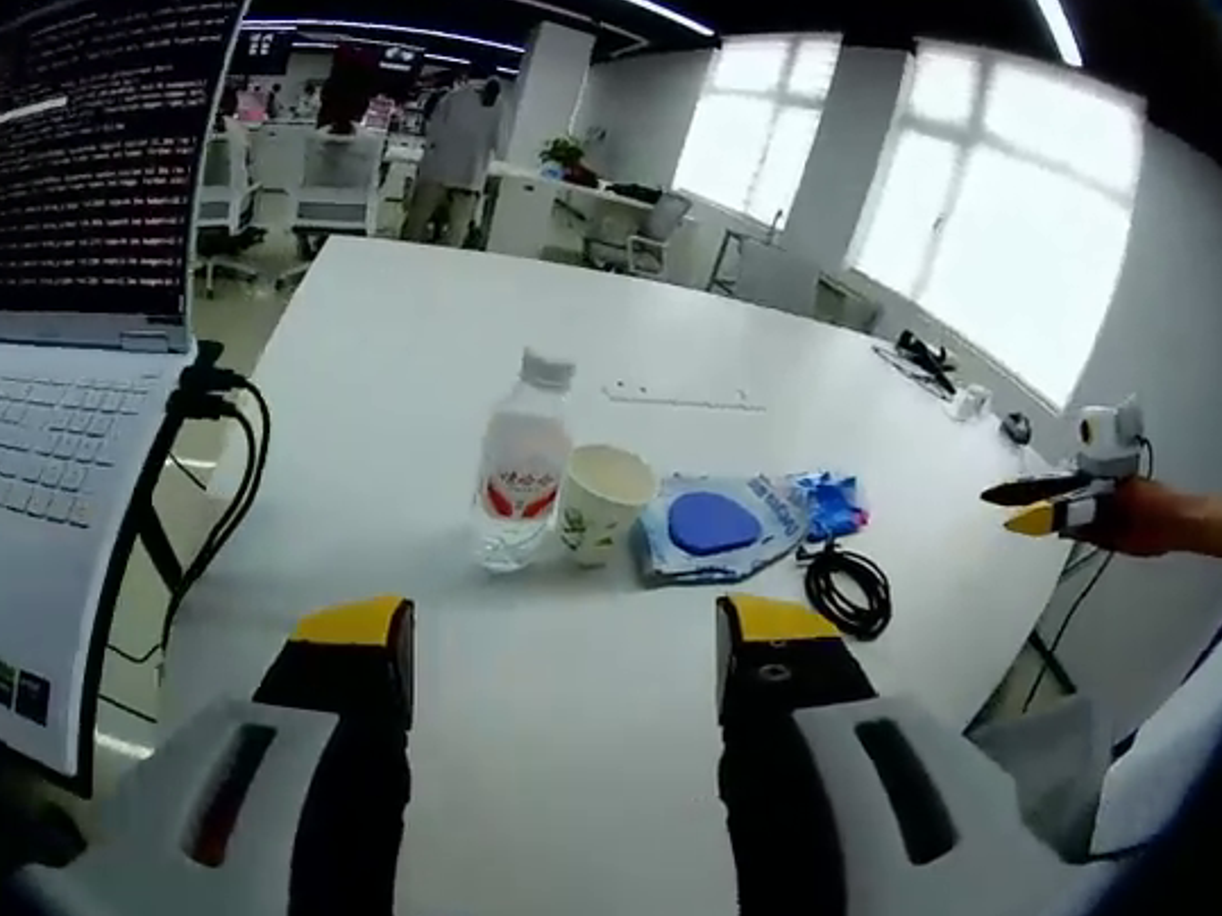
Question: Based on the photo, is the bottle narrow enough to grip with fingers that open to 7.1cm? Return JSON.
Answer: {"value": true}

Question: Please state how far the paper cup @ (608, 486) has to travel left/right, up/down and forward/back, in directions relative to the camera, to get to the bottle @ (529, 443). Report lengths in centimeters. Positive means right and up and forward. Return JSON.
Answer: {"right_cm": -5.4, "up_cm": 3.9, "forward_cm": -6.1}

